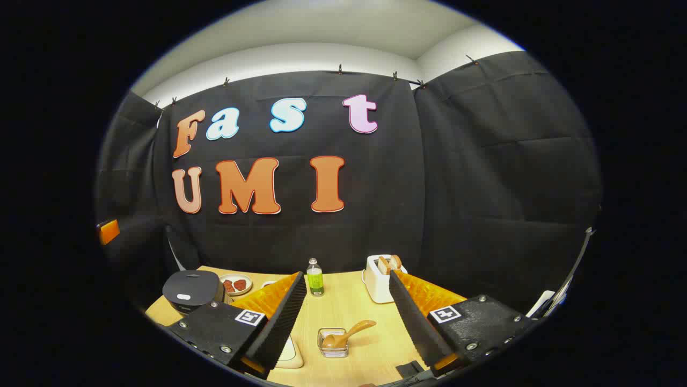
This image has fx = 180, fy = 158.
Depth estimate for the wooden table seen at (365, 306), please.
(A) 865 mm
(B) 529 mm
(B)
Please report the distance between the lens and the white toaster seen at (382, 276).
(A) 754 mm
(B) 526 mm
(B)
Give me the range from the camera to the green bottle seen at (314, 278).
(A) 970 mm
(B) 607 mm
(B)
